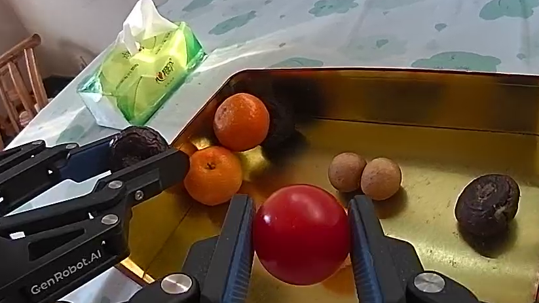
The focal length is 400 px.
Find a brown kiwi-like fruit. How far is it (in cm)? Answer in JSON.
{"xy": [485, 207], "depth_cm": 18.0}
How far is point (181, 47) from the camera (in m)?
0.444
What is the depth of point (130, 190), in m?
0.174
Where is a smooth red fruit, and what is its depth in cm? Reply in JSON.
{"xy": [300, 233], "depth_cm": 10.4}
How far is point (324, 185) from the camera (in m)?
0.260
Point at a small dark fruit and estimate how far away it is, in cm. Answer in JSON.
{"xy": [132, 144], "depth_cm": 20.3}
